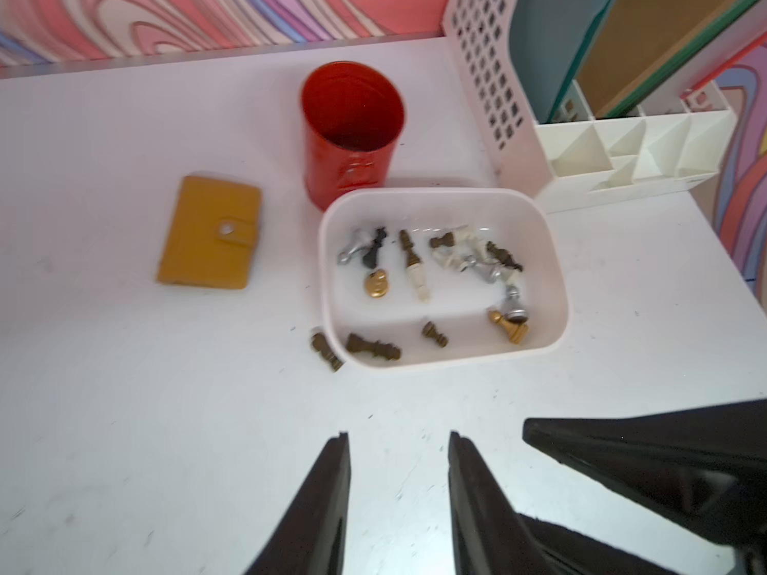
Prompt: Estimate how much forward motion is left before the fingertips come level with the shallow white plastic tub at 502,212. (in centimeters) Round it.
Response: ~32 centimeters

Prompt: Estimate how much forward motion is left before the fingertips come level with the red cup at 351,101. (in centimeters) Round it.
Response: ~32 centimeters

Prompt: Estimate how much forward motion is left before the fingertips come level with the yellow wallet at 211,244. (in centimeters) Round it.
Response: ~24 centimeters

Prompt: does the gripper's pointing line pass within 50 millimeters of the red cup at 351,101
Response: Nope

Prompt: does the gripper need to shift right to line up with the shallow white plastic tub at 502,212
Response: Yep

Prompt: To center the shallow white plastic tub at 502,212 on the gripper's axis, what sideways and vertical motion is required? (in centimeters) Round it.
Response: Right 12 centimeters and down 5 centimeters

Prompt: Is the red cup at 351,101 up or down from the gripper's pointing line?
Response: Up

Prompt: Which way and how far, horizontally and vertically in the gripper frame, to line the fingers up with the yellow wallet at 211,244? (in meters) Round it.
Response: Left 0.18 meters and down 0.05 meters

